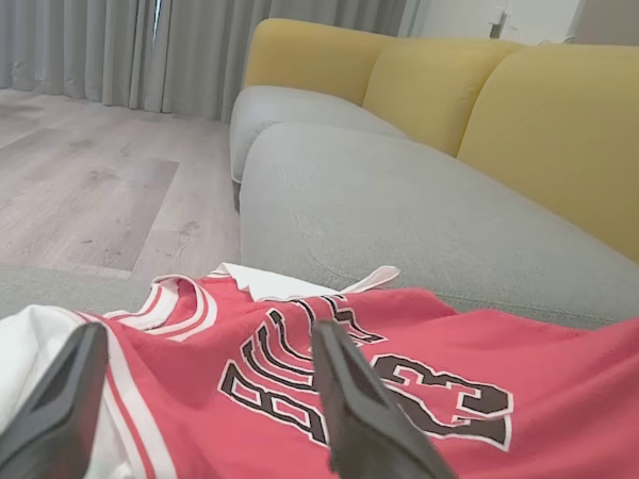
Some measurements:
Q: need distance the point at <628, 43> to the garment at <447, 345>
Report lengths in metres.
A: 1.545 metres
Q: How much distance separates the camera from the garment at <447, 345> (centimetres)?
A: 38.4 centimetres
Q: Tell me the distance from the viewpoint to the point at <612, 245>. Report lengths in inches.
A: 40.2 inches
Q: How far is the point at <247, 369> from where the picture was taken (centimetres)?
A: 28.5 centimetres
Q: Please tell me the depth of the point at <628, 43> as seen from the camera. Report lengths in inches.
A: 63.7 inches
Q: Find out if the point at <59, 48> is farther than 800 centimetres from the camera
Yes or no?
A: no
